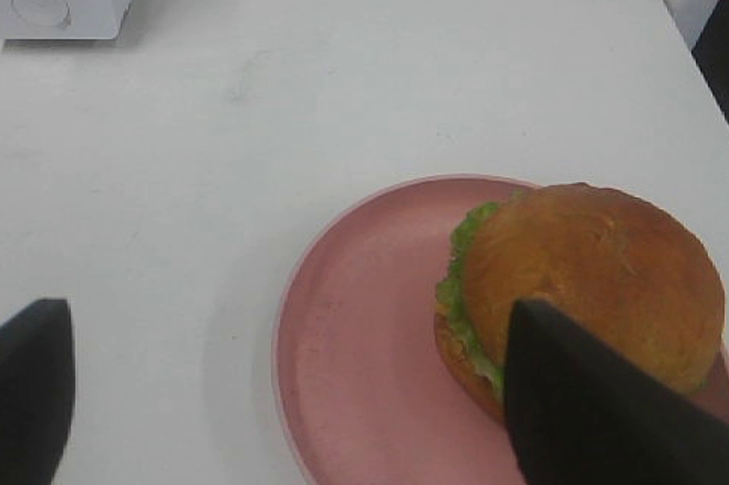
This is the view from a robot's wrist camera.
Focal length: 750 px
For alignment with the round pink plate at column 360, row 381, would you move the gripper left or right?
Right.
How much should the hand move up or down, in its own frame, to line up with the round pink plate at column 360, row 381? Roughly is fine.
Down 16 centimetres.
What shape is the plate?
The plate is round.
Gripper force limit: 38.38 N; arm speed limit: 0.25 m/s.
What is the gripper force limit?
The gripper force limit is 38.38 N.
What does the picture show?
A burger with lettuce sits on a pink plate on a white table, with dark gripper fingers in the foreground.
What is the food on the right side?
A burger with lettuce
How far is the fingertip position from the burger at column 586, row 291? Roughly is fine.
20 centimetres.
